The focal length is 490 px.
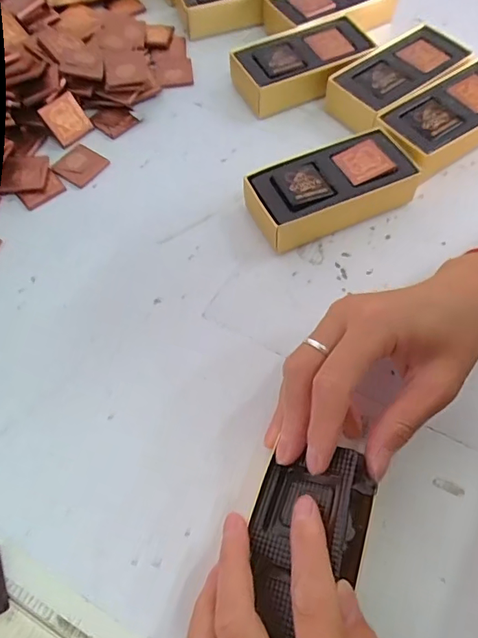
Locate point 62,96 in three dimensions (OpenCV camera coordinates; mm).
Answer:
(-145, -183, 402)

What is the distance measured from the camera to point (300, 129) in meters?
0.415

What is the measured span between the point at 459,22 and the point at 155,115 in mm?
318

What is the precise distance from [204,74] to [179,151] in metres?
0.096

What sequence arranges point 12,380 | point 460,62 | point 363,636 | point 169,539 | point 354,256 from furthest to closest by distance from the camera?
point 460,62 → point 354,256 → point 12,380 → point 169,539 → point 363,636

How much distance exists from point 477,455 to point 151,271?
24.1 centimetres

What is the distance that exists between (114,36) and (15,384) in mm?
327

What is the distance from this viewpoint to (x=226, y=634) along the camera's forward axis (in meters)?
0.198

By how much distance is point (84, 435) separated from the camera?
0.975ft

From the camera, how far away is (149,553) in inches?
10.35

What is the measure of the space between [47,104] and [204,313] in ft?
0.748

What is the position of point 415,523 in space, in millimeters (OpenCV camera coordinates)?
(96, 111, 265)

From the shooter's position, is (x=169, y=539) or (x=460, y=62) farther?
(x=460, y=62)

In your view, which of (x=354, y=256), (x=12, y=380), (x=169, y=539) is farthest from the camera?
(x=354, y=256)

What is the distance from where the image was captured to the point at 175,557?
0.858 feet

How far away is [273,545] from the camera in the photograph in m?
0.235

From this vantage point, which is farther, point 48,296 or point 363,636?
point 48,296

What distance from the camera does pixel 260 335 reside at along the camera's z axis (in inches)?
12.80

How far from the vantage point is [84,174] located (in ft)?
1.294

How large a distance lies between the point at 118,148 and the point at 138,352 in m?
0.187

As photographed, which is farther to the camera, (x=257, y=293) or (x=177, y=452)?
(x=257, y=293)

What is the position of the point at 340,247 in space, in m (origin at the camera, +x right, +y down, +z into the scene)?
(0.073, -0.052, 0.352)

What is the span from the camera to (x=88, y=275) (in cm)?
35.1
